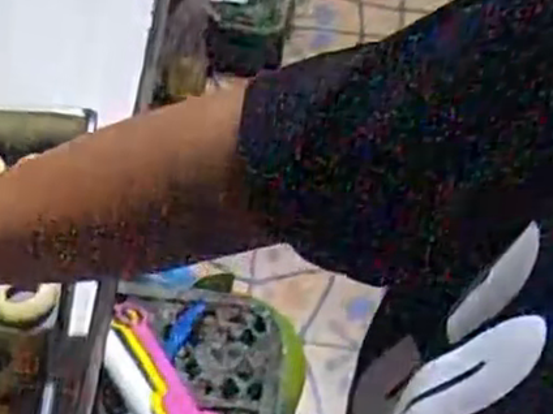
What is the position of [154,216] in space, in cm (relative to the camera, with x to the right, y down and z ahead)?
(-6.4, 0.5, 46.3)

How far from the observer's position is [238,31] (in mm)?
1948

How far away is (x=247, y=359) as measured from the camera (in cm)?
77.9

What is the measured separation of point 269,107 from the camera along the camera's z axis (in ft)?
1.389

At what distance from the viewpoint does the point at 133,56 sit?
0.873 m

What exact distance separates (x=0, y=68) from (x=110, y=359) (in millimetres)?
333

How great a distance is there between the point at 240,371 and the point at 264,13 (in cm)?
135.1

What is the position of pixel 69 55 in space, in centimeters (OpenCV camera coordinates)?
(-20.4, -14.9, 87.1)

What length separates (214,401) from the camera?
75.1 centimetres

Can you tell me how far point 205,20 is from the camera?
1906 millimetres

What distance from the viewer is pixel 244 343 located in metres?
0.788

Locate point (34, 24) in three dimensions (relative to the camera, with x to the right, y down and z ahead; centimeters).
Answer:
(-22.9, -17.3, 83.5)

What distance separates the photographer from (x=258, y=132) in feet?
1.407

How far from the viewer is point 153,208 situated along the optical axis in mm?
461
